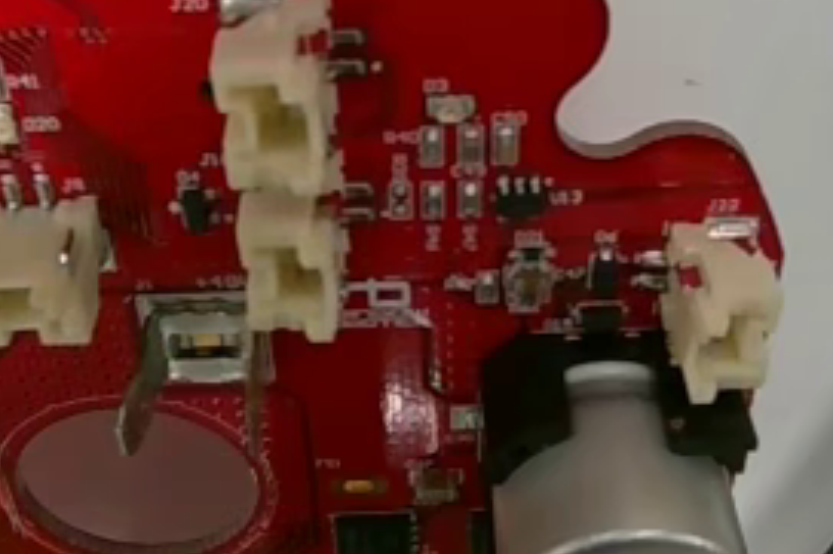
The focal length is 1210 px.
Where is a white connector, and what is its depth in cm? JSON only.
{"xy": [718, 316], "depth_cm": 9.0}
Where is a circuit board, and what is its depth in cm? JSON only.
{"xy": [65, 32], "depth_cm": 8.1}
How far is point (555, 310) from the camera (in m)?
0.10
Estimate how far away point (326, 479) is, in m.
0.10
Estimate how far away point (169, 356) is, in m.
0.10
